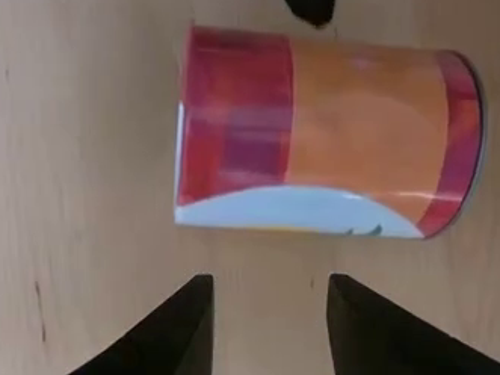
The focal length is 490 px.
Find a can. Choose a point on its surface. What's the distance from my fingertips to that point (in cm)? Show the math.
Where the fingertips would meet: at (268, 293), depth ~ 11.0 cm
Can: at (325, 129), depth ~ 13.3 cm
Forward = object depth - fingertip depth = 13.3 - 11.0 = 2.3 cm
Right of the fingertips ~ 1.8 cm
Down from the fingertips ~ -4.0 cm
Distance = sqrt(forward**2 + right**2 + down**2) = sqrt(2.3**2 + 1.8**2 + (-4.0)**2) = 5.0 cm
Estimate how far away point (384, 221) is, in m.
0.148
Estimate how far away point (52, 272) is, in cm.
18.1
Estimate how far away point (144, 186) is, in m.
0.188
